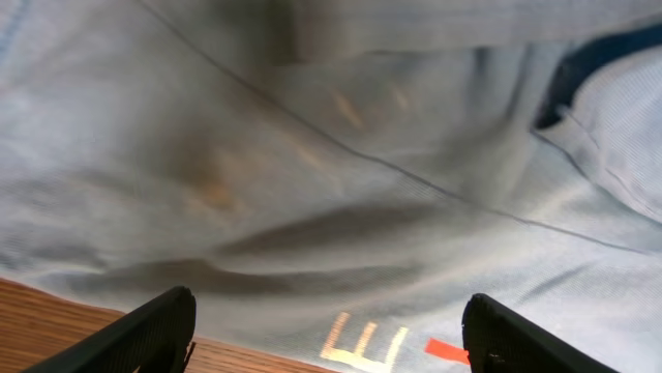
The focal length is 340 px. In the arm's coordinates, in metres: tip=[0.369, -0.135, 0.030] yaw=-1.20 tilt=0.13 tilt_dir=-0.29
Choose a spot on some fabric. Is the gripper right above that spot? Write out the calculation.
Fabric: at (338, 191)
Going straight down, the gripper lands at: (322, 245)
Error right in the picture ≈ 0.006 m
Error up in the picture ≈ 0.023 m
Picture right, in the arm's axes = (cos(yaw), sin(yaw)) = (cos(-1.20), sin(-1.20)) = (0.362, -0.932)
Picture up, in the arm's axes = (-sin(yaw), cos(yaw)) = (0.932, 0.362)
Move = error right × picture right + error up × picture up = 0.006 × (0.362, -0.932) + 0.023 × (0.932, 0.362) = (0.024, 0.003) m
Target = tip + move = (0.369, -0.135) + (0.024, 0.003) = (0.393, -0.132) m
Length of the move = √(0.024² + 0.003²) = 0.024 m
Lined up (within 0.02 m)? 0.024 ≥ 0.02, so no
